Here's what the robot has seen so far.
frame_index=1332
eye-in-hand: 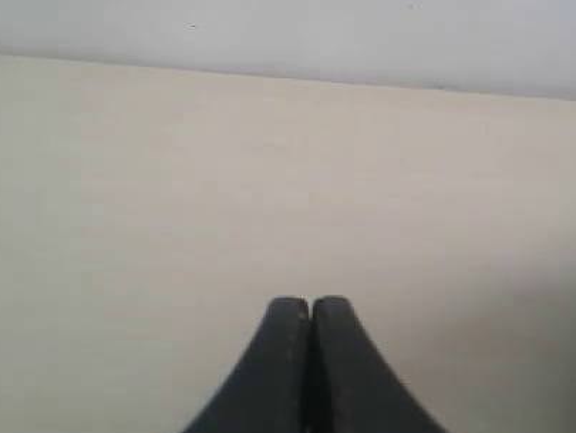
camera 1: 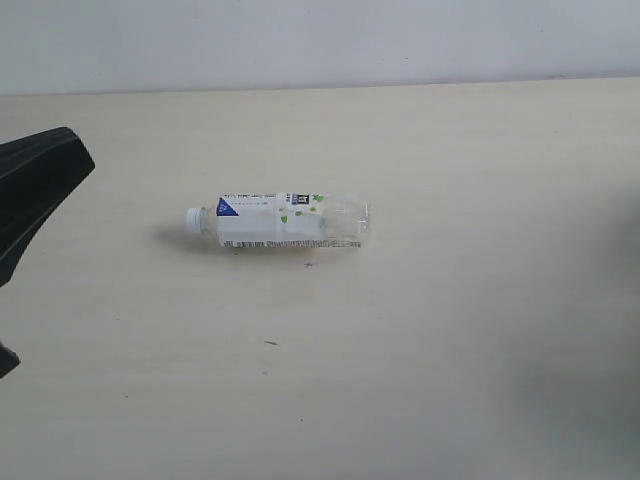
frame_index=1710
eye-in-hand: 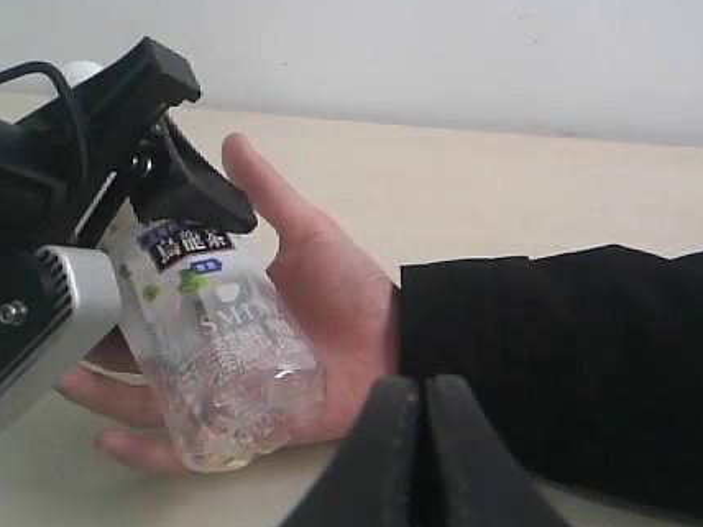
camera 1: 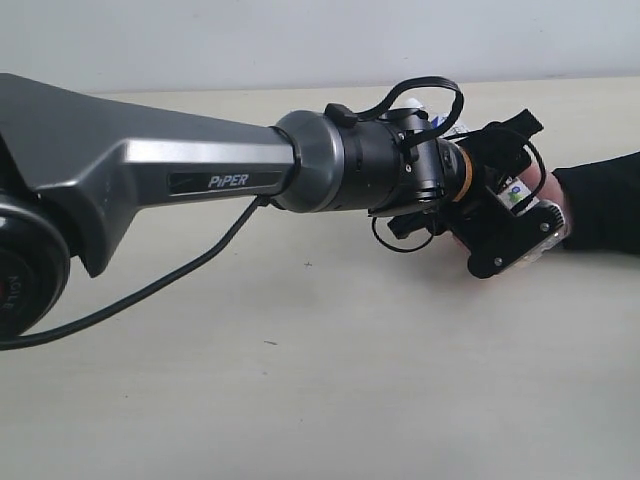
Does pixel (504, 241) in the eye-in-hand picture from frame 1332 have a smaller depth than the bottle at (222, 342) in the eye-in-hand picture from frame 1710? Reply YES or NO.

NO

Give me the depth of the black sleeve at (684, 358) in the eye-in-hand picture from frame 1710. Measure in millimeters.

313

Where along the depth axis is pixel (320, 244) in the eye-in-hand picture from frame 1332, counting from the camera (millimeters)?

471

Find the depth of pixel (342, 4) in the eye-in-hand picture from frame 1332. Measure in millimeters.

649

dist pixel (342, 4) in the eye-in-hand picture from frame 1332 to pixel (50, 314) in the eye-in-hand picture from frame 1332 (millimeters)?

397

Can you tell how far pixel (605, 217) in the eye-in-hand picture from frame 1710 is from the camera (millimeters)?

564

